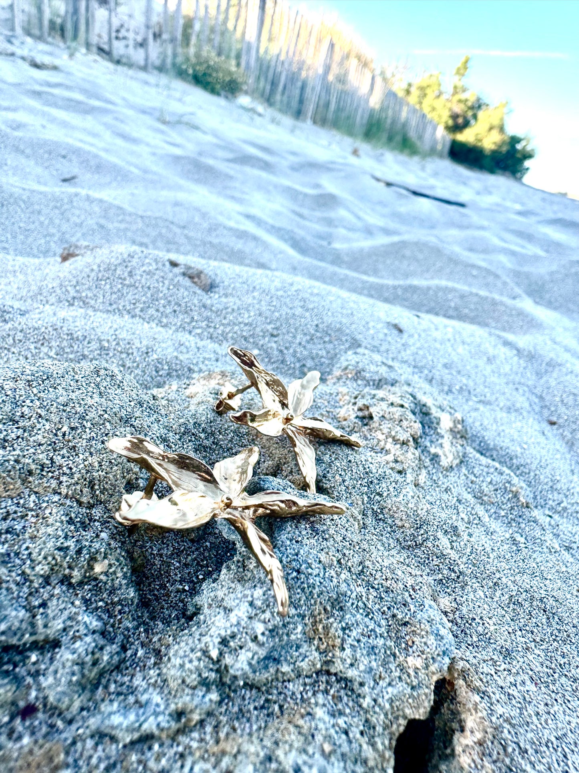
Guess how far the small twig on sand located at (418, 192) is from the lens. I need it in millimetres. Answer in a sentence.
The estimated depth of the small twig on sand located at (418, 192) from the camera is 3065 mm.
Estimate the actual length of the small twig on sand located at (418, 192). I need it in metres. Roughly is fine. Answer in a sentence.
The longest visible dimension of the small twig on sand located at (418, 192) is 0.45 m.
